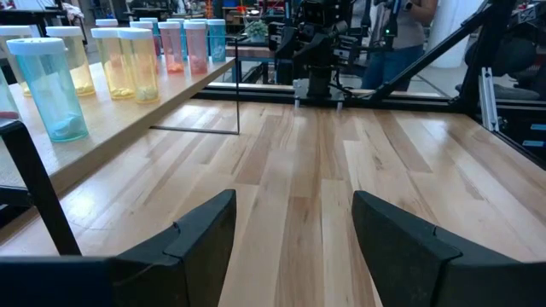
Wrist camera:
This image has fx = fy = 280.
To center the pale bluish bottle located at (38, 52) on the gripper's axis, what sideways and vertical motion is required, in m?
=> The sideways and vertical offset from the gripper's axis to the pale bluish bottle located at (38, 52) is 0.146 meters to the left and 0.058 meters up.
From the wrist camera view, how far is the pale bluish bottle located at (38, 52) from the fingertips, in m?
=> The pale bluish bottle located at (38, 52) is 0.172 meters away.
